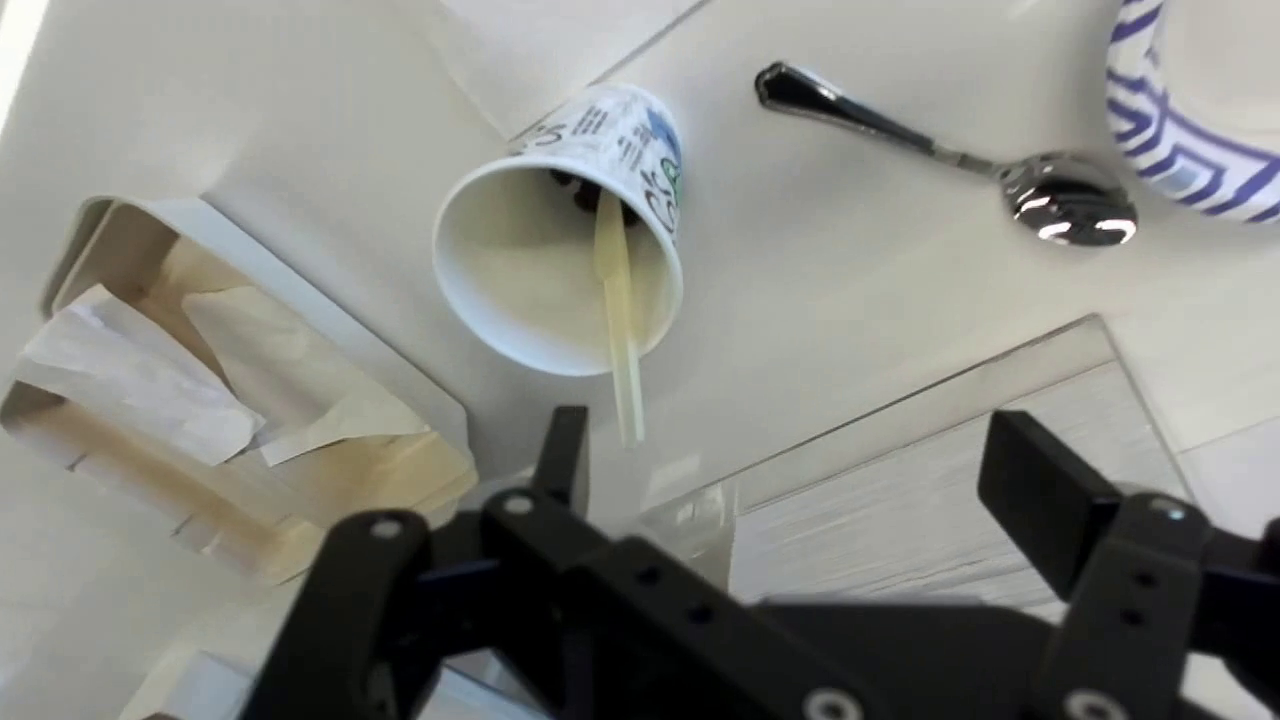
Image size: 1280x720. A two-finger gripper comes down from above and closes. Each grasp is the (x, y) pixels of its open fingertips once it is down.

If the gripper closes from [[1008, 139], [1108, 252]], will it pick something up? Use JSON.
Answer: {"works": true}

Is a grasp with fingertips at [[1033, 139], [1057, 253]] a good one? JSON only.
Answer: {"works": true}

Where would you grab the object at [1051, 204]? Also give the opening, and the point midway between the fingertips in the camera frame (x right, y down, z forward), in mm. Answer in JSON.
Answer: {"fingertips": [[1027, 130], [1101, 253]], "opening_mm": 72, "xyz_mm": [180, -72, 315]}

